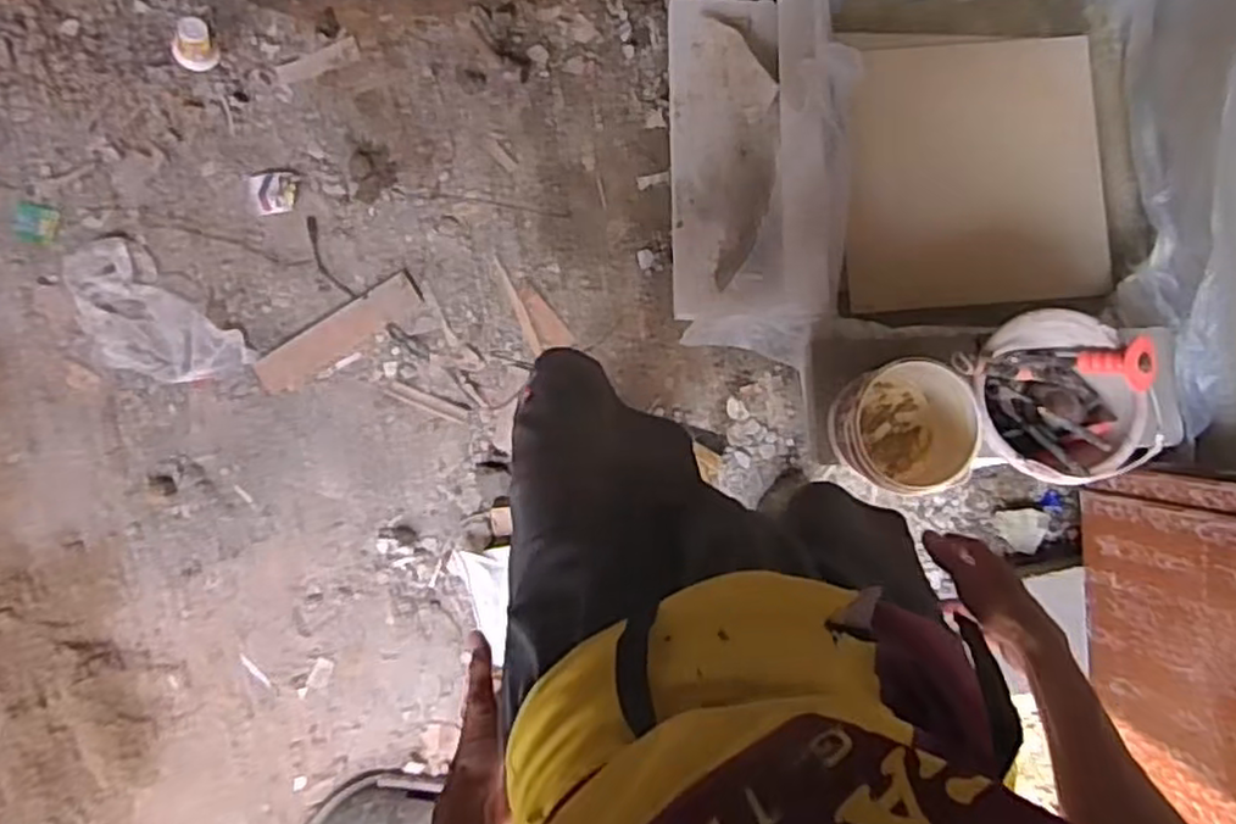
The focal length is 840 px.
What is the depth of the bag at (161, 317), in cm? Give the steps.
Endpoints: (66, 255), (216, 380)
Actual span ≈ 36.2 cm
Span in pixels = √((216 − 66)² + (380 − 255)²) = 195 px
Distance from the camera = focal length × actual span ÷ span in pixels = 840 × 36.2 ÷ 195 = 155.9 cm
